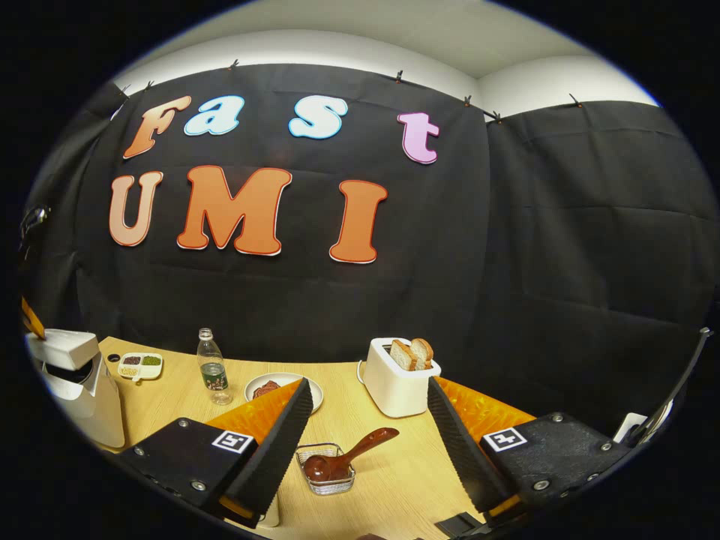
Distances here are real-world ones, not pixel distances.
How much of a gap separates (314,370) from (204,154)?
878 mm

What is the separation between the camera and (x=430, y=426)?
0.44 metres

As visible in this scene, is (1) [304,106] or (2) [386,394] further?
(1) [304,106]

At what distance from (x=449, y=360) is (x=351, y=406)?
23.72 inches

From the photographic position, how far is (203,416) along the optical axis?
14.26 inches

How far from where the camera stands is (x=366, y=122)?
2.445ft

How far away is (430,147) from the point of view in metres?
0.82

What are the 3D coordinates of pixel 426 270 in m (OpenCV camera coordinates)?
(0.244, 0.001, 0.867)

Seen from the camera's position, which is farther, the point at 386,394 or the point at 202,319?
the point at 202,319

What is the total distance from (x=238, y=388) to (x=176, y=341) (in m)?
0.36

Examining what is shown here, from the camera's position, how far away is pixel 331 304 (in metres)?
0.79

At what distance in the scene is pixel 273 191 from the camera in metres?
0.69

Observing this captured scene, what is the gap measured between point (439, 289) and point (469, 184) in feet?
1.72

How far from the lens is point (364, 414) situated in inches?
19.25

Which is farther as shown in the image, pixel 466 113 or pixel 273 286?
pixel 466 113

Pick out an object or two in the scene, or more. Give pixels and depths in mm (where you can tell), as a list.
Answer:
- white toaster (400, 382): 447 mm
- clear bottle (211, 367)
- lid (62, 349)
- small wire basket (328, 472)
- small dish (139, 365)
- plate (317, 394): 532 mm

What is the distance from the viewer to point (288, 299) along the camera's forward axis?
748 mm

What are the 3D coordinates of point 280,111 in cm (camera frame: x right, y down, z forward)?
(-28.8, -64.3, 65.1)
